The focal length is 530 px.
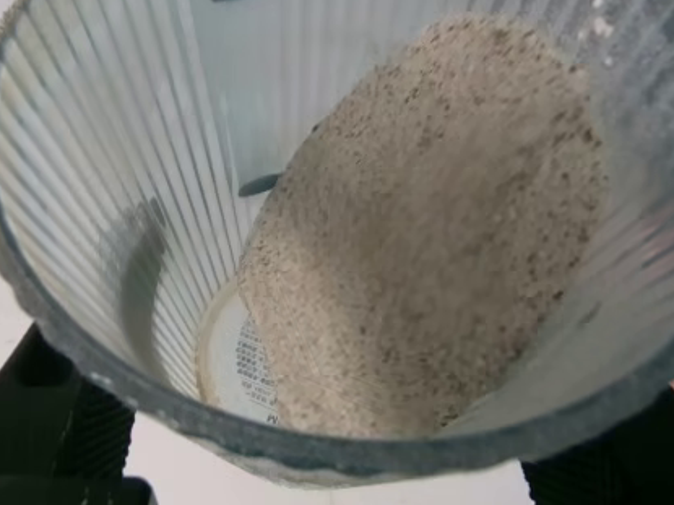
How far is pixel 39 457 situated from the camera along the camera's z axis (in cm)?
6.4

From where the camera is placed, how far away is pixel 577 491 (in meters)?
0.084

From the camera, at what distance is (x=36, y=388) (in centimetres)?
7.1

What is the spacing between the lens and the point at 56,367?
7.6cm

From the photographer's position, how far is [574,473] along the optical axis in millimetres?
85

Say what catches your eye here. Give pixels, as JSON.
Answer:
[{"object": "cup", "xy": [98, 171]}, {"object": "beige powder", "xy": [424, 237]}]

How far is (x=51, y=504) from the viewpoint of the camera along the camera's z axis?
0.057 m

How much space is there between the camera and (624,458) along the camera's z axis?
0.076m
